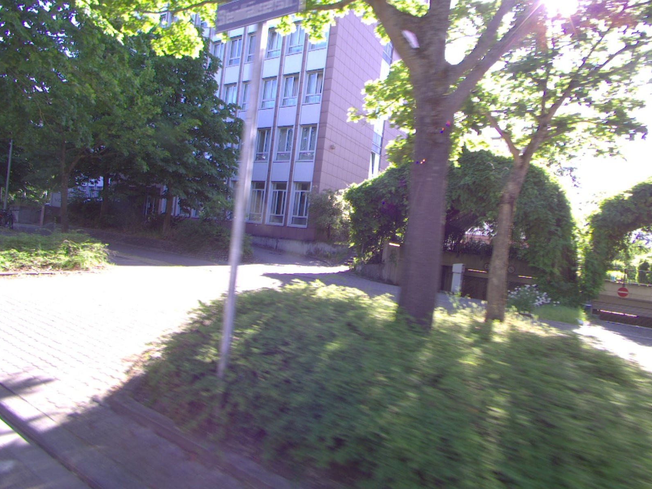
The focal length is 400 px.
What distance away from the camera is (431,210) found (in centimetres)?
386

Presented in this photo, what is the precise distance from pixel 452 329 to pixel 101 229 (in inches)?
941

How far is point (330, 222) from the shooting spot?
902 inches

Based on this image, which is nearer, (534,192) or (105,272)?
(105,272)

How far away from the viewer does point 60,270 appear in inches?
370

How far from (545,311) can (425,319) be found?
28.0ft

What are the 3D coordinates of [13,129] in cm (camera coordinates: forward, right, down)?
(1584, -1182, -417)

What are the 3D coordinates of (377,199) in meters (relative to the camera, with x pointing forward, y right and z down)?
(17.93, 2.32, -1.94)

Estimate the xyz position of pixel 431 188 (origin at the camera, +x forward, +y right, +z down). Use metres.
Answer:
(3.84, 1.02, -0.52)

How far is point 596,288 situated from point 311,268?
1123 cm

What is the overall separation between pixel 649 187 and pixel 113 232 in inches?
957

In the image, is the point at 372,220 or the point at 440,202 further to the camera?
the point at 372,220

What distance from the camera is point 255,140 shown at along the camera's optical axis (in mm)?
2900

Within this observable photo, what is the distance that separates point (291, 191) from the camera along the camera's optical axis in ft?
84.7

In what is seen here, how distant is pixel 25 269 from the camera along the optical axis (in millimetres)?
8947

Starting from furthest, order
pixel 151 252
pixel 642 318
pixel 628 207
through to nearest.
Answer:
pixel 642 318, pixel 151 252, pixel 628 207

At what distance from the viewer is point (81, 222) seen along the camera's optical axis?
24609mm

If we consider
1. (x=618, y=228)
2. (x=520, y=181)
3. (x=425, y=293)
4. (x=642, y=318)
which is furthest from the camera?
(x=642, y=318)

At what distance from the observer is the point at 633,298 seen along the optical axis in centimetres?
2406

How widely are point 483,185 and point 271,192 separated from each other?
602 inches

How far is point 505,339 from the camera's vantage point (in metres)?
4.35

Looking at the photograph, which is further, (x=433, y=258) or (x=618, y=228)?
(x=618, y=228)

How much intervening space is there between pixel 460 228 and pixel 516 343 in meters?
28.0
